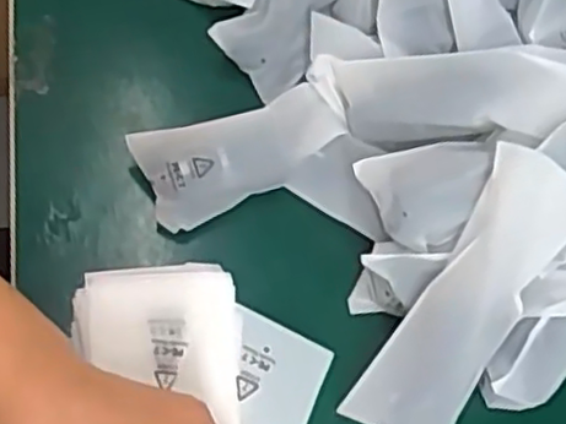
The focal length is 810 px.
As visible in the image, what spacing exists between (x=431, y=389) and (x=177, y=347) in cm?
12.5

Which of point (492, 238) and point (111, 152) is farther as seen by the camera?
point (111, 152)

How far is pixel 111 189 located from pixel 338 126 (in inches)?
5.16

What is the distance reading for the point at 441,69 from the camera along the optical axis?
43.1 cm

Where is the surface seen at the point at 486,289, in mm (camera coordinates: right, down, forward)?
(98, 37, 401)

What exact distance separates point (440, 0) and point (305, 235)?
149 millimetres

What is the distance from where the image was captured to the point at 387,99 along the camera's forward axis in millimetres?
442

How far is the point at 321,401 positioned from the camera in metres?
0.41

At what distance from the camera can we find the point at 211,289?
1.341ft

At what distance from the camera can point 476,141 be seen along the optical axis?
431mm

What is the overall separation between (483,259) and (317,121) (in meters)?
0.12

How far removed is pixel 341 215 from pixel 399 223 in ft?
0.14

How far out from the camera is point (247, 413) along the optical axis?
39.7 centimetres

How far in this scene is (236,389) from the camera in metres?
0.40

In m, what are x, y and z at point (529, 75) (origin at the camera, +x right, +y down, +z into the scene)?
(0.127, -0.072, 0.423)

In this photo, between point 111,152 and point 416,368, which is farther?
point 111,152

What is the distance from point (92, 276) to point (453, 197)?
0.607ft

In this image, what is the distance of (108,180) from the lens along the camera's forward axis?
0.45 meters

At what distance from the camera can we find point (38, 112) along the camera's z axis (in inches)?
18.11

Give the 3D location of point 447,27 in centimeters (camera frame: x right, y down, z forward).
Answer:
(9.0, -10.2, 44.5)
